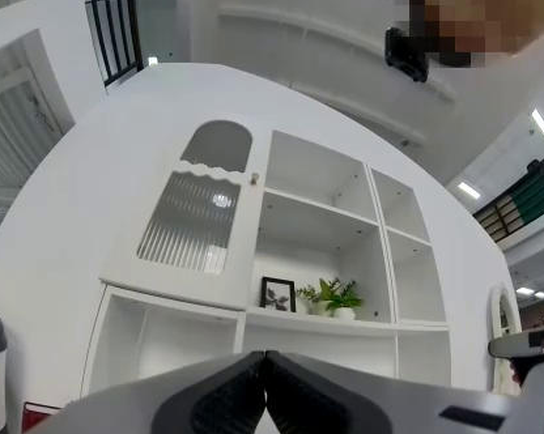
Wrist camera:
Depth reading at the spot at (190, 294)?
32.1 centimetres.
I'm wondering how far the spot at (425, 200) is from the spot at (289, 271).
123.7 centimetres.
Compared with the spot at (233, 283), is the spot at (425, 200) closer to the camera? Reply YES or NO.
NO.
